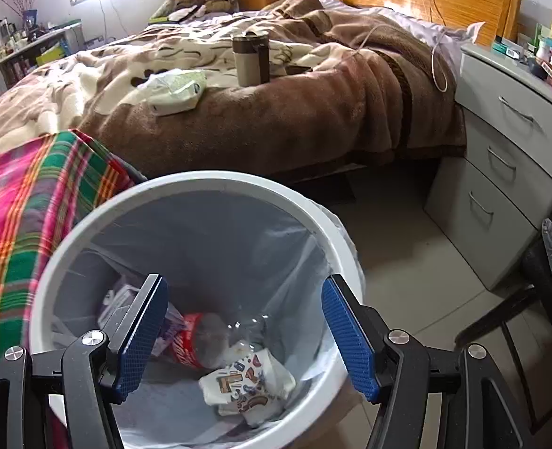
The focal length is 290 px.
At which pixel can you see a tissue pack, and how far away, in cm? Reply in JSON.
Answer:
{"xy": [178, 91], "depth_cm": 47.6}

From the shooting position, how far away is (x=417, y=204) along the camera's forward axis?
0.918 m

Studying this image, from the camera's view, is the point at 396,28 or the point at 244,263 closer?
the point at 244,263

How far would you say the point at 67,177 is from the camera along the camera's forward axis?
0.978 feet

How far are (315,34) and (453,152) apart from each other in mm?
669

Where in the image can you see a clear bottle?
(211, 338)

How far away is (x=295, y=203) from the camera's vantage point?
22.1 centimetres

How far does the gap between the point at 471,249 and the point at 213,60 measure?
0.905 meters

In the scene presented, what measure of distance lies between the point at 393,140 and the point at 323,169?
194 mm

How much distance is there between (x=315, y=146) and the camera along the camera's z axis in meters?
0.567

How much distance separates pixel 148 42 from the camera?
3.458ft

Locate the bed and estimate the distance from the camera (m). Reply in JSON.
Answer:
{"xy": [296, 117], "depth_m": 0.525}

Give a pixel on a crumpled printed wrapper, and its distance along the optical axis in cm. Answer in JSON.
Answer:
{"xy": [244, 386], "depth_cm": 21.2}

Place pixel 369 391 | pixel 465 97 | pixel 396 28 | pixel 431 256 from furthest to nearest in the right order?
pixel 431 256
pixel 396 28
pixel 465 97
pixel 369 391

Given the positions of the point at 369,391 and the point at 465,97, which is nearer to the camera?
the point at 369,391

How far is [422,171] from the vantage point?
1038mm

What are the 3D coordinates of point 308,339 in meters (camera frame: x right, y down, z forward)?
(0.029, 0.095, 0.226)

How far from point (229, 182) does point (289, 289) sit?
0.349ft

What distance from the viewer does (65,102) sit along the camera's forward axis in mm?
545

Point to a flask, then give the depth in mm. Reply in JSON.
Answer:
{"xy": [251, 58], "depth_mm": 530}

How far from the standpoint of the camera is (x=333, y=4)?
1.148m

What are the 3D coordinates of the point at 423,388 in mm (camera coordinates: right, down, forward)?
(38, 41, 57)
